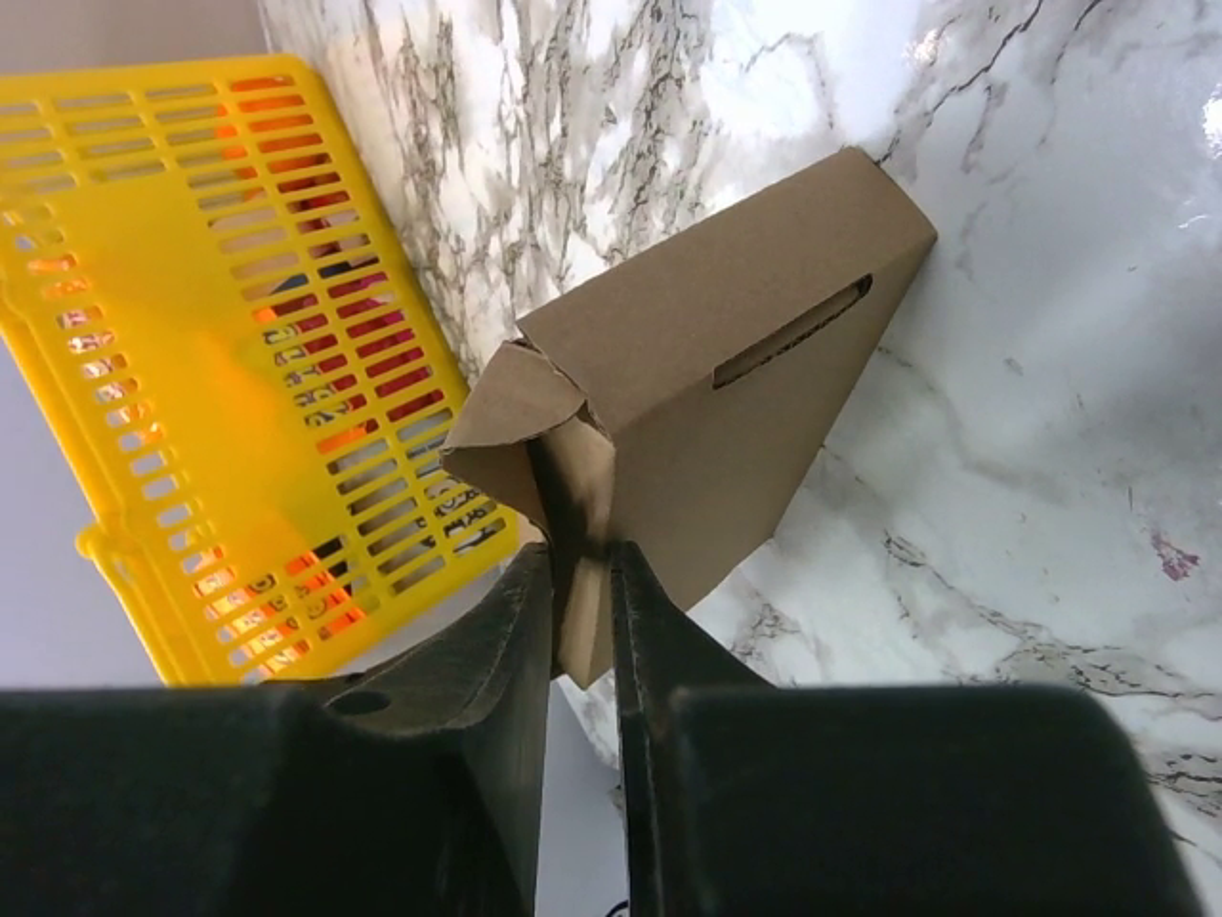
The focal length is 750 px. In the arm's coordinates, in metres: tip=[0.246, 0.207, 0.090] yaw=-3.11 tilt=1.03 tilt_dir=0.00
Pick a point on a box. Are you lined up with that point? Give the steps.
Box: pixel (659, 409)
Spot straight below the gripper: (682, 512)
Offset right in the image ≈ 0.009 m (measured parallel to the ground, though from here the point appears left of the landing spot)
Offset up in the image ≈ 0.045 m
Image right, in the arm's axes = (cos(yaw), sin(yaw)) = (cos(-3.11), sin(-3.11)) = (-1.000, -0.032)
Image up, in the arm's axes = (-sin(yaw), cos(yaw)) = (0.032, -1.000)
Move = offset right × image right + offset up × image up = 0.009 × (-1.000, -0.032) + 0.045 × (0.032, -1.000) = (-0.008, -0.045) m
Target = tip + move = (0.246, 0.207) + (-0.008, -0.045) = (0.238, 0.162) m
Length of the move = √((-0.008)² + (-0.045)²) = 0.046 m
Lined up (within 0.02 m)? 0.046 ≥ 0.02, so no
